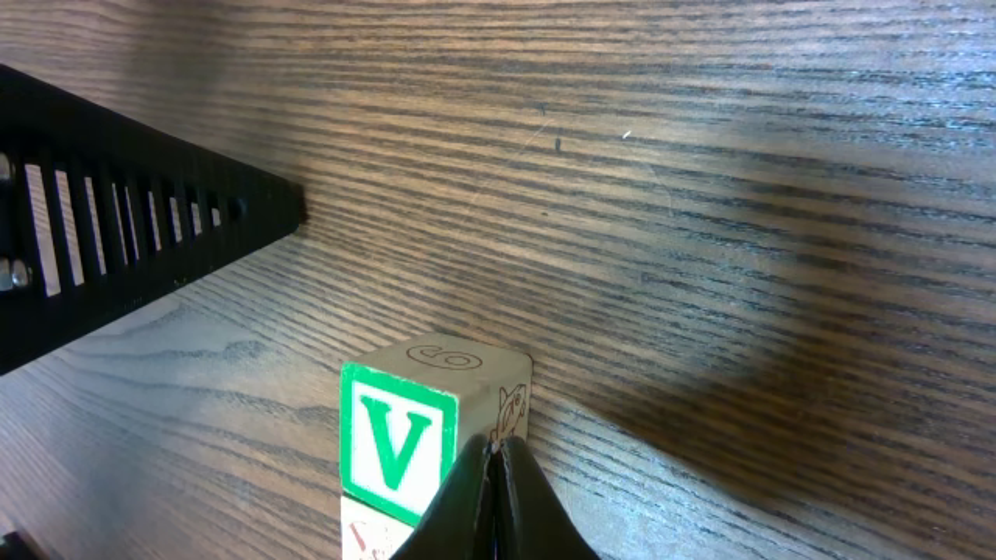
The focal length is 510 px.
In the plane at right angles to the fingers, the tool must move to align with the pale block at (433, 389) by 1.1 centimetres to the left and 1.3 centimetres up.
